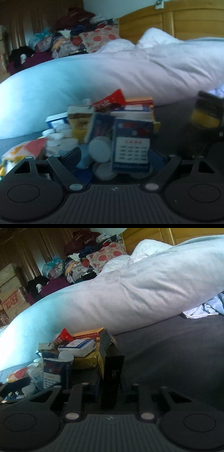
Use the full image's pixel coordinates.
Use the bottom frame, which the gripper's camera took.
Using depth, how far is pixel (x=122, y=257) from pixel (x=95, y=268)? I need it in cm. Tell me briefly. Between pixel (x=122, y=257) and pixel (x=95, y=268), the distance is 42.4 centimetres.
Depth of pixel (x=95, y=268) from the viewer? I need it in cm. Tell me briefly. The estimated depth of pixel (x=95, y=268) from the camera is 112.3 centimetres.
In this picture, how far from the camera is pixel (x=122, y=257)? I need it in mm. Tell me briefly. Along the camera's viewing axis, pixel (x=122, y=257) is 793 millimetres out.
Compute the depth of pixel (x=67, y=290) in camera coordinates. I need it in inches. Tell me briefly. Pixel (x=67, y=290) appears at a camera distance of 13.6 inches.
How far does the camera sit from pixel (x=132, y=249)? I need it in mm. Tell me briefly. In this image, the depth of pixel (x=132, y=249) is roughly 1024 millimetres.
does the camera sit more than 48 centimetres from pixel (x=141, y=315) nope
